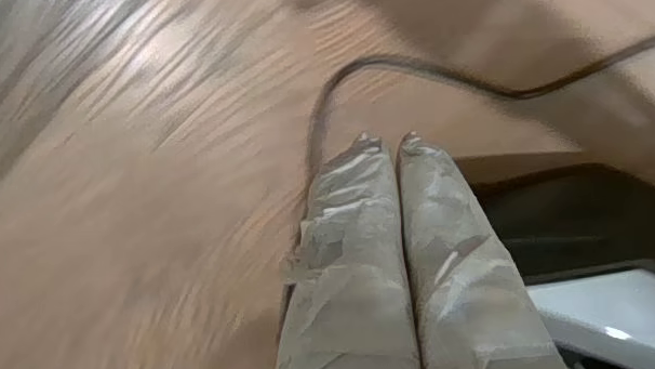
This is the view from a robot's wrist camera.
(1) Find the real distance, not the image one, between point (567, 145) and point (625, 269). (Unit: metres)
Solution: 0.217
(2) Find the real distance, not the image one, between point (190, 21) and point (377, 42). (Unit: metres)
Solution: 0.184
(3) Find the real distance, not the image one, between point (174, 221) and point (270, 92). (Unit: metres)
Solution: 0.213
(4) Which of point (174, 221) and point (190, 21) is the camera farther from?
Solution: point (174, 221)
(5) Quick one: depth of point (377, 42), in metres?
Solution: 0.686
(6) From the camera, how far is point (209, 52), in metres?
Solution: 0.703
